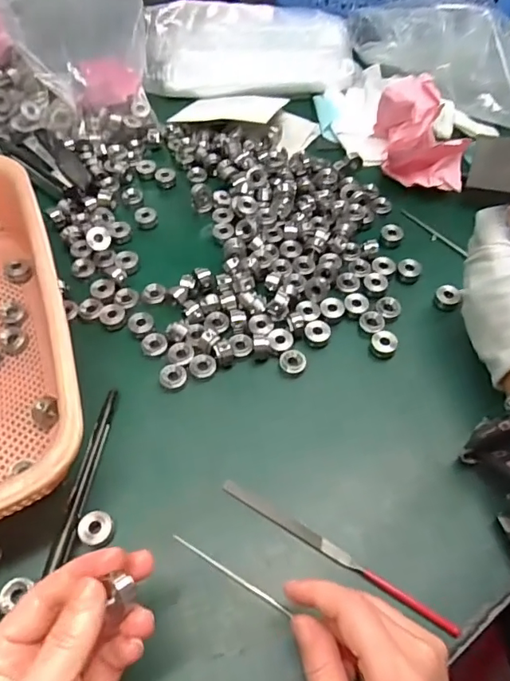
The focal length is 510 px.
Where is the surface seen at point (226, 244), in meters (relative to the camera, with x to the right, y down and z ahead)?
(-0.024, -0.083, 0.438)

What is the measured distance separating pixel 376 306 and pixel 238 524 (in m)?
0.196

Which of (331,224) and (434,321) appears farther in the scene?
(331,224)

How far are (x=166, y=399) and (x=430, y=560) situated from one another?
0.203 meters

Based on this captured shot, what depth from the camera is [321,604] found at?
0.244 meters

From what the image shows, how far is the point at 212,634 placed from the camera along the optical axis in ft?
0.937

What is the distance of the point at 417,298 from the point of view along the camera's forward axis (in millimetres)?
420

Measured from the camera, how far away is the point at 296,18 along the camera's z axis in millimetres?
582

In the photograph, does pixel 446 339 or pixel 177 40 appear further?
pixel 177 40

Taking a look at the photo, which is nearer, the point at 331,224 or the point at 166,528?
the point at 166,528

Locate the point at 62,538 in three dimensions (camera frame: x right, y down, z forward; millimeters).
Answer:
(-115, 118, 304)

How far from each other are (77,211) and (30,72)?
0.515ft

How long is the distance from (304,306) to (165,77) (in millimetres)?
340

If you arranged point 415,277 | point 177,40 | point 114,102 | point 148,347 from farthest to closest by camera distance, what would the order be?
1. point 177,40
2. point 114,102
3. point 415,277
4. point 148,347

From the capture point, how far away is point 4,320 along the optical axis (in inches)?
15.46

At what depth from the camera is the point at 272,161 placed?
0.483 metres

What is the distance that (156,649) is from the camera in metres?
0.283

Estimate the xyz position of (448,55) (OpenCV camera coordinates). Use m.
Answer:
(0.192, -0.283, 0.505)

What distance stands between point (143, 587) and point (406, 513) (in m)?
0.169

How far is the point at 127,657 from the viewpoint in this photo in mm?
214

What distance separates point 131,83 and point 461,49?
331 millimetres

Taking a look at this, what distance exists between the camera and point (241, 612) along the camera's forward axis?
290 millimetres

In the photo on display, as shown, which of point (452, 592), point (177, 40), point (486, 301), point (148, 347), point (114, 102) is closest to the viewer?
point (452, 592)
